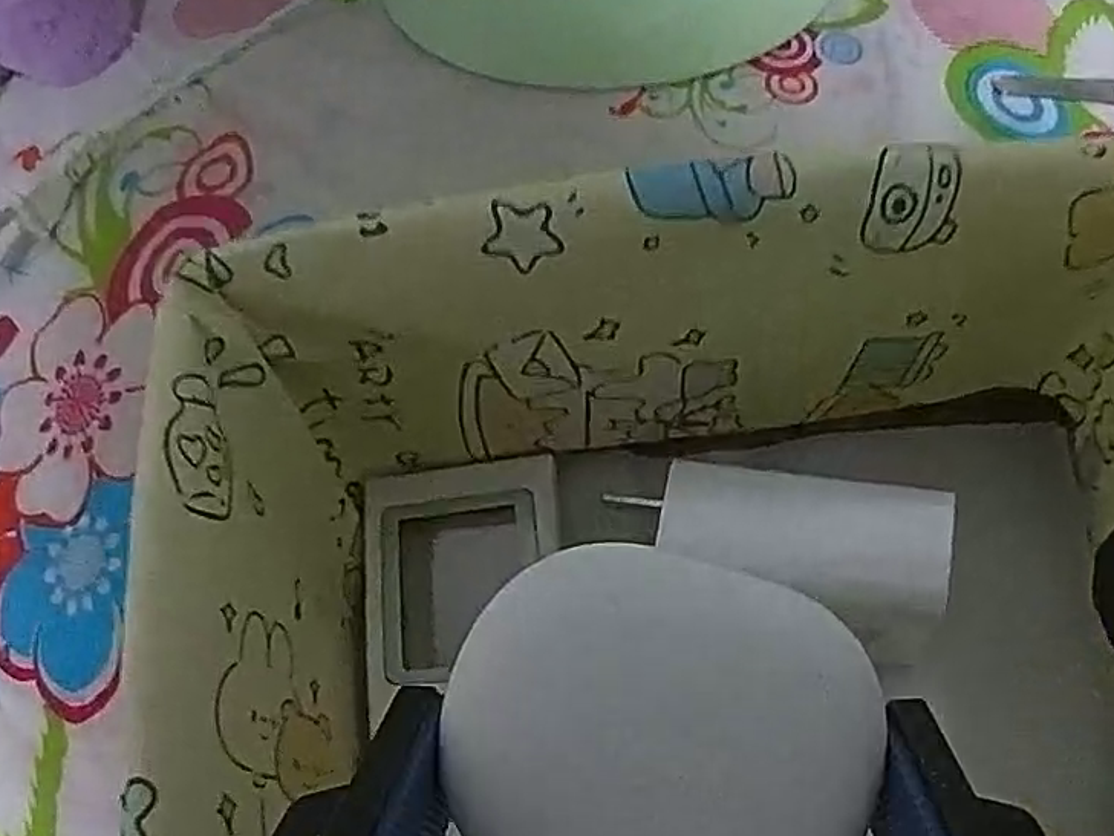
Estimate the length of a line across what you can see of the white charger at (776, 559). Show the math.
Real size ~ 5.5 cm
Edge pixels: (656, 543), (948, 582)
Size in pixels = sqrt((948 - 656)**2 + (582 - 543)**2) = 295 px
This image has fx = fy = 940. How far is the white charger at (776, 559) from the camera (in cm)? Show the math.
Distance = focal length * real size / size in pixels = 940 * 5.5 / 295 = 17.5 cm
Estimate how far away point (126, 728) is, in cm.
11.7
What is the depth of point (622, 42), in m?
0.286
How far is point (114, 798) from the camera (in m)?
0.204
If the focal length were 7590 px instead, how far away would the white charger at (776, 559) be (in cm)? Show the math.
Distance = focal length * real size / size in pixels = 7590 * 5.5 / 295 = 141.5 cm
